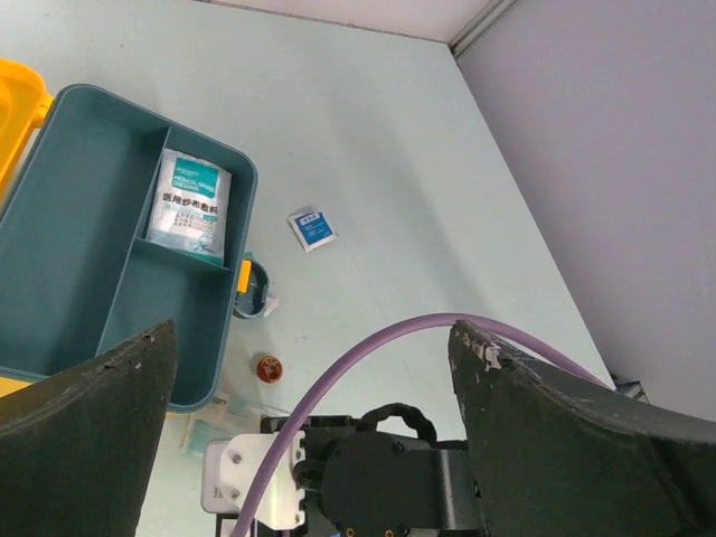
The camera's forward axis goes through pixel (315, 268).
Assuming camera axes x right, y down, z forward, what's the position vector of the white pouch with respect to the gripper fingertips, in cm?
(-9.7, -7.8, 23.6)
